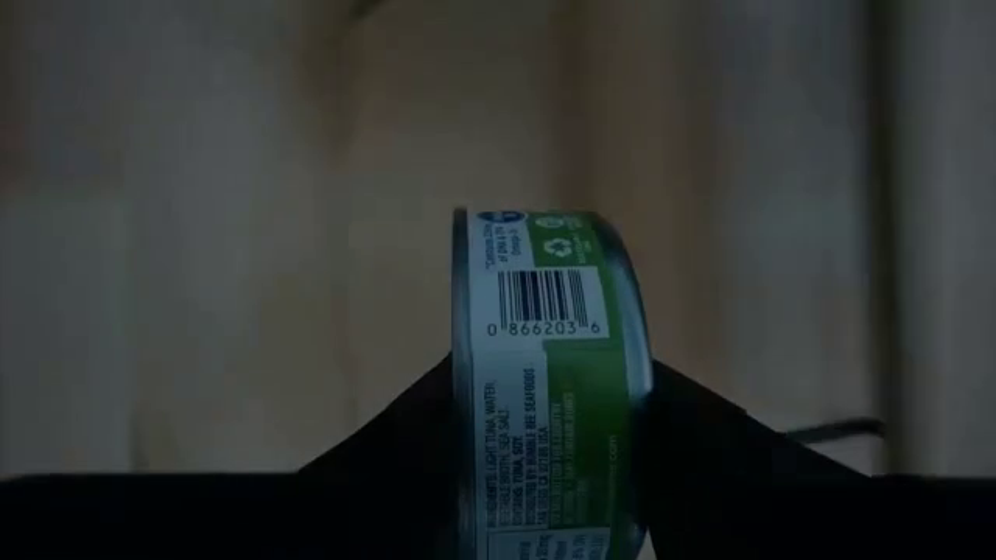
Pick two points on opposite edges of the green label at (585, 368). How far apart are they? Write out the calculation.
Actual size: about 1.2 cm
Edge pixels: (548, 371), (624, 365)
Size in the image = sqrt((624 - 548)^2 + (371 - 365)^2) = 76 px
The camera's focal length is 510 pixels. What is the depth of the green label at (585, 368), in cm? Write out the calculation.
Depth = focal length * actual size / size in the image = 510 * 1.2 / 76 = 8.1 cm
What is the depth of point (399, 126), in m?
0.252
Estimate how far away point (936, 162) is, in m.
0.401
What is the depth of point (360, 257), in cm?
24.5
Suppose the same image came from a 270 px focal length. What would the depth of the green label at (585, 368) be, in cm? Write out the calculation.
Depth = focal length * actual size / size in the image = 270 * 1.2 / 76 = 4.3 cm
